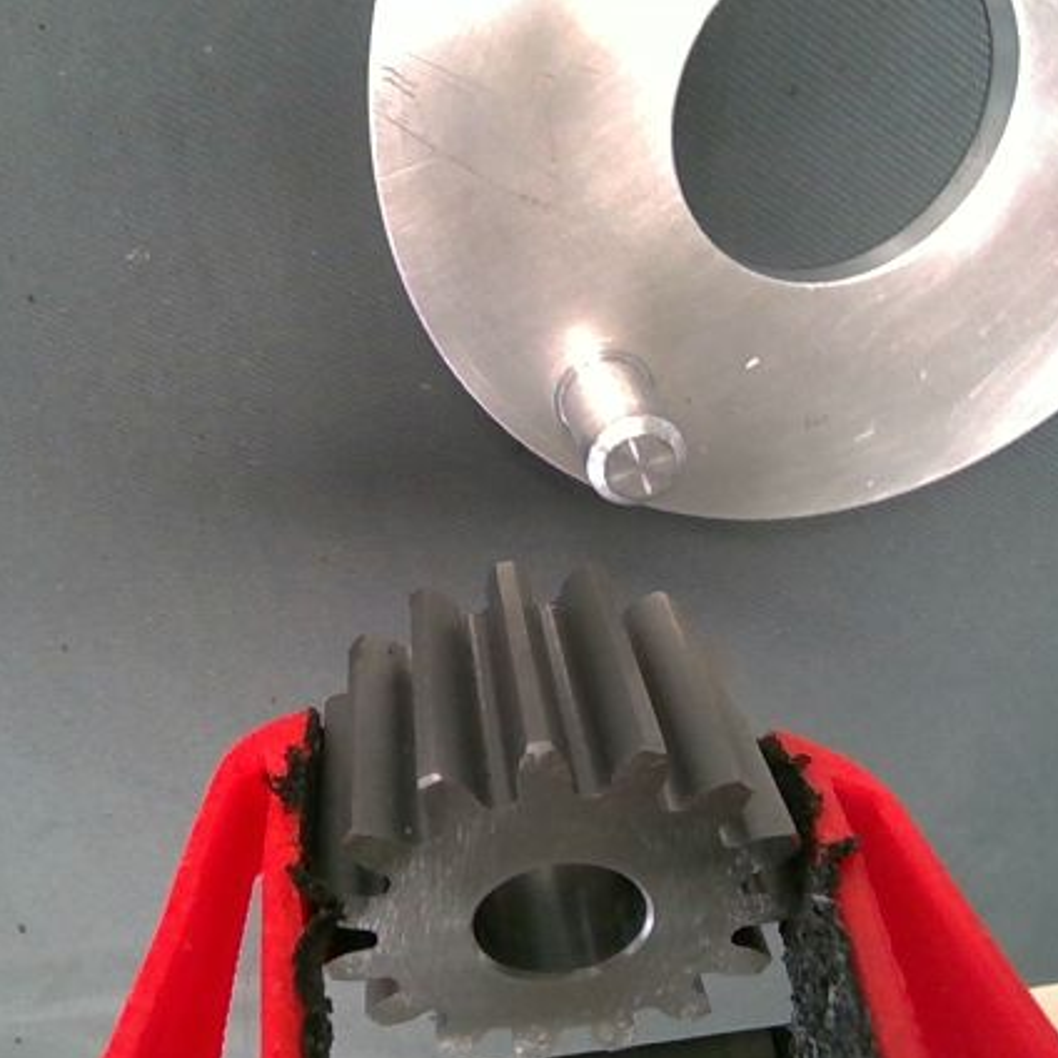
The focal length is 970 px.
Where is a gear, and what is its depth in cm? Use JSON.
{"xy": [557, 839], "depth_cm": 7.8}
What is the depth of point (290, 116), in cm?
13.9
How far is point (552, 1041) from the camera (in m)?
0.09
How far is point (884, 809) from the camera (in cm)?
7.8
